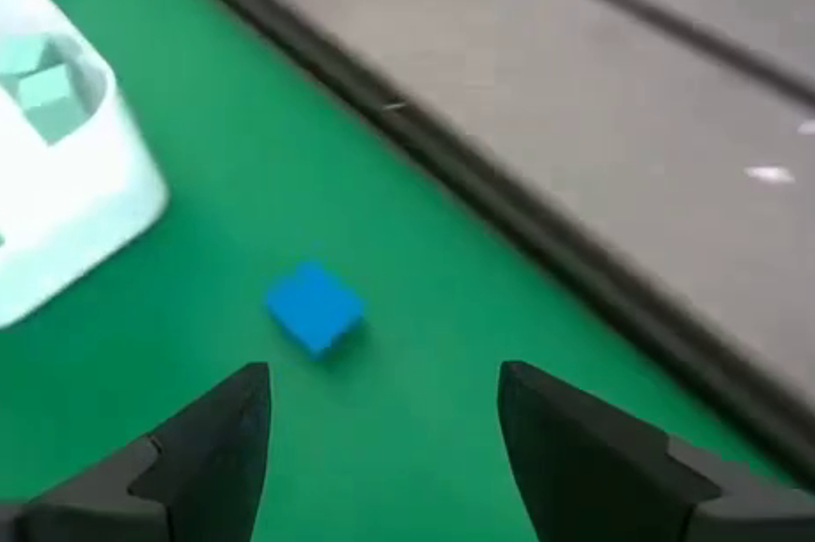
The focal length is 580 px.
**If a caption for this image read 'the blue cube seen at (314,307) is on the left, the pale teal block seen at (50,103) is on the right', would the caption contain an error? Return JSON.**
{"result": "yes"}

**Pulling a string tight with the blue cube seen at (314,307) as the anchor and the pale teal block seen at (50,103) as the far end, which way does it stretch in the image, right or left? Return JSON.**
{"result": "left"}

